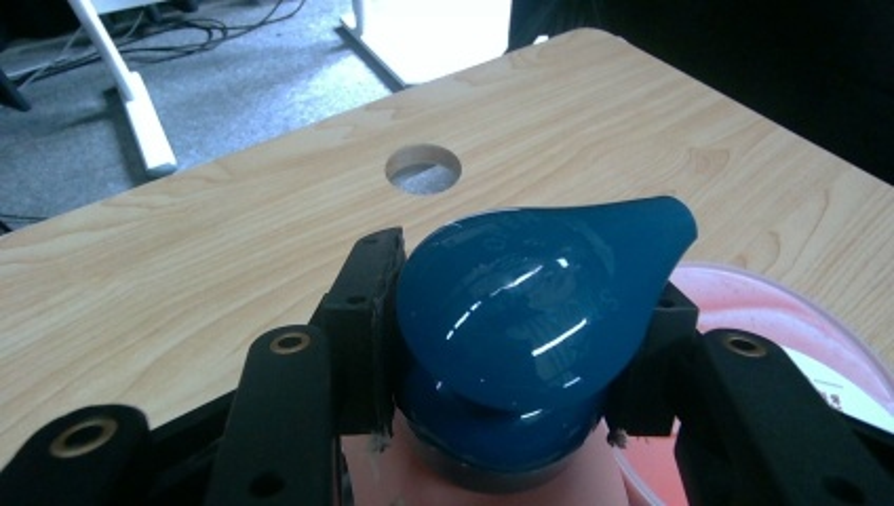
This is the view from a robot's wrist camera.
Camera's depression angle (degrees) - 52 degrees
